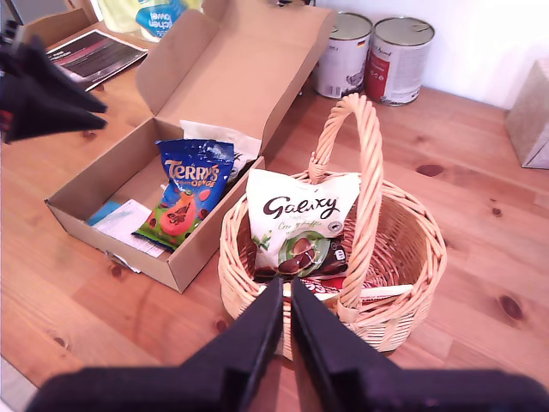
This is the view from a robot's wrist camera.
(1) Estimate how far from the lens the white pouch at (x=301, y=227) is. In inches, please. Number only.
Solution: 15.3
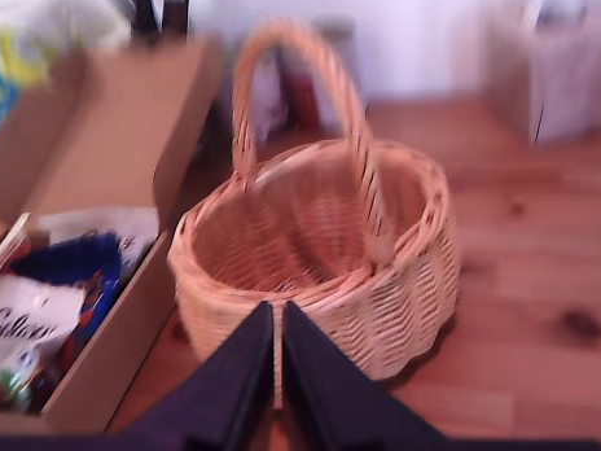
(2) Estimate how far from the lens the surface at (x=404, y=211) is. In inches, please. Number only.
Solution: 19.5
